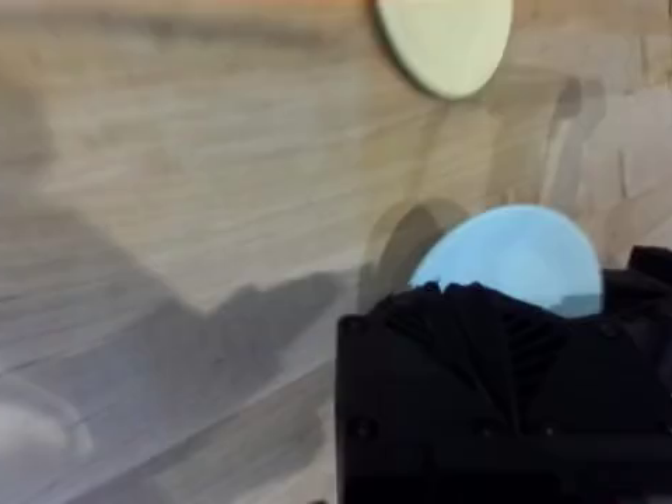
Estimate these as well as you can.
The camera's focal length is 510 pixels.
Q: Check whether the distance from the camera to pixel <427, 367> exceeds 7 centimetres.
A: yes
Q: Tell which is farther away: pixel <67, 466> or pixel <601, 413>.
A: pixel <67, 466>
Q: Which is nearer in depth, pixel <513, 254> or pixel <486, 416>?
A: pixel <486, 416>
